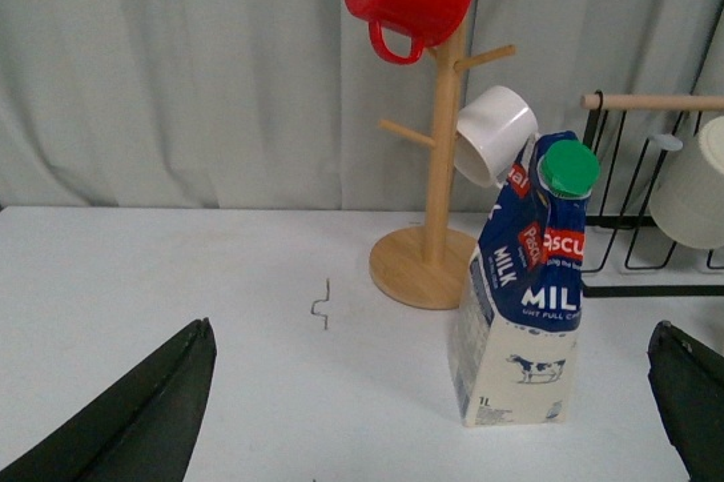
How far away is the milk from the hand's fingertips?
22.1 centimetres.
